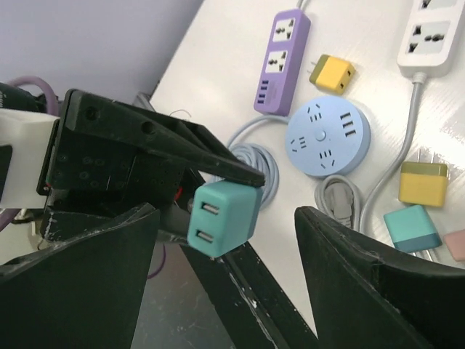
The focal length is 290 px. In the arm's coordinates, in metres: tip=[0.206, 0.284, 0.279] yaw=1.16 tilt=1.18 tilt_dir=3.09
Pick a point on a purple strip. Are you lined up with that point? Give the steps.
Purple strip: at (282, 58)
Where the gripper would land if lowered straight down: (372, 216)
Gap right in the picture ≈ -0.098 m
Gap up in the picture ≈ 0.235 m
Picture right, in the arm's axes = (cos(yaw), sin(yaw)) = (cos(1.16), sin(1.16)) = (0.399, 0.917)
Picture up, in the arm's axes = (-sin(yaw), cos(yaw)) = (-0.917, 0.399)
Move = gap right × picture right + gap up × picture up = -0.098 × (0.399, 0.917) + 0.235 × (-0.917, 0.399) = (-0.255, 0.004) m
Target = tip + move = (0.206, 0.284) + (-0.255, 0.004) = (-0.049, 0.288) m
Length of the move = √((-0.255)² + 0.004²) = 0.255 m
Lined up (within 0.02 m)? 0.255 ≥ 0.02, so no
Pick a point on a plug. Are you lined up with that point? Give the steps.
Plug: at (221, 218)
Where the gripper would land if lowered straight down: (372, 216)
Gap right in the picture ≈ -0.012 m
Gap up in the picture ≈ -0.005 m
Picture right, in the arm's axes = (cos(yaw), sin(yaw)) = (cos(1.16), sin(1.16)) = (0.399, 0.917)
Picture up, in the arm's axes = (-sin(yaw), cos(yaw)) = (-0.917, 0.399)
Move = gap right × picture right + gap up × picture up = -0.012 × (0.399, 0.917) + (-0.005) × (-0.917, 0.399) = (0.000, -0.013) m
Target = tip + move = (0.206, 0.284) + (0.000, -0.013) = (0.206, 0.271) m
Length of the move = √(0.000² + (-0.013)²) = 0.013 m
Lined up (within 0.02 m)? 0.013 < 0.02, so yes
